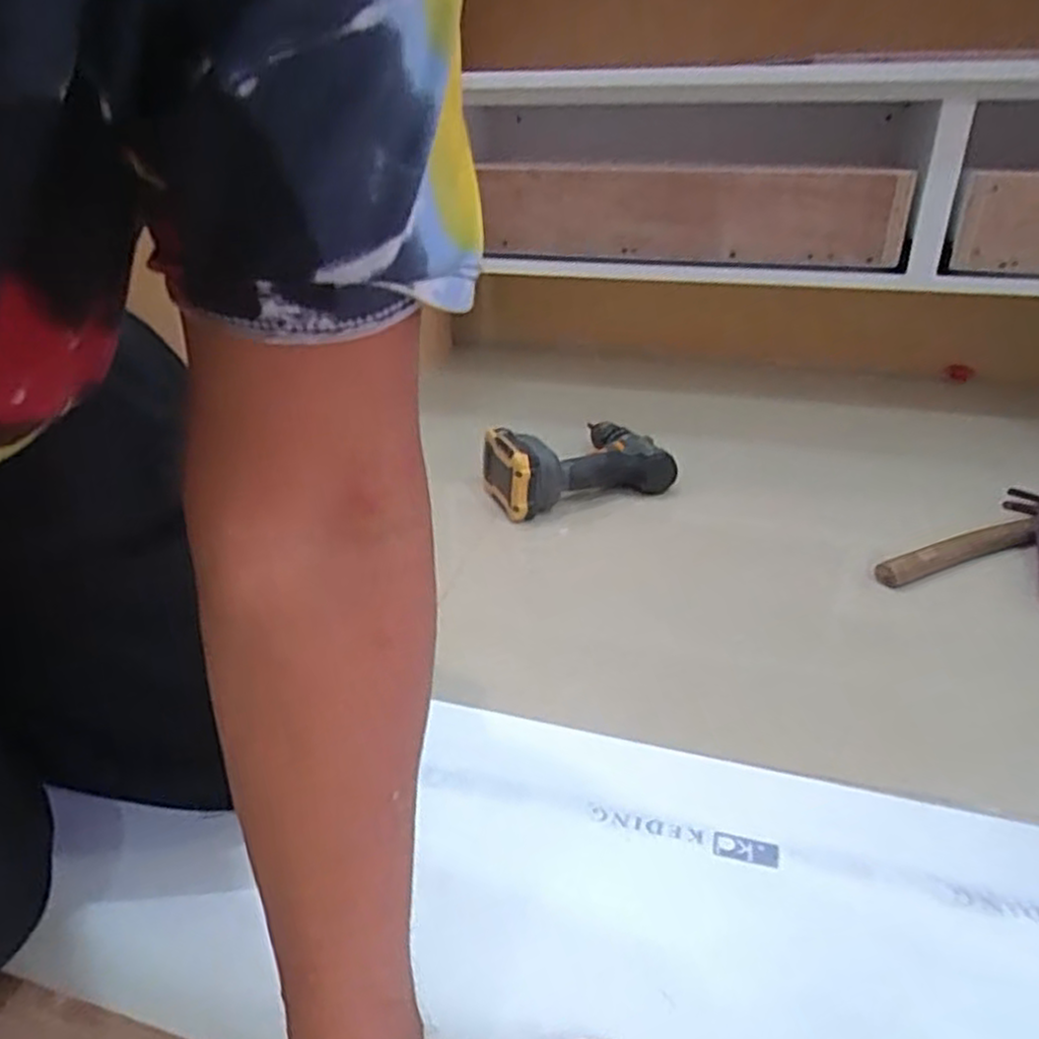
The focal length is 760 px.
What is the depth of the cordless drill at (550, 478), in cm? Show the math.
Edge pixels: (487, 492), (673, 456)
True span ≈ 23.0 cm
Apparent span = √((673 - 487)² + (492 - 456)²) = 189 px
Distance from the camera = focal length × true span / apparent span = 760 × 23.0 / 189 = 92.5 cm
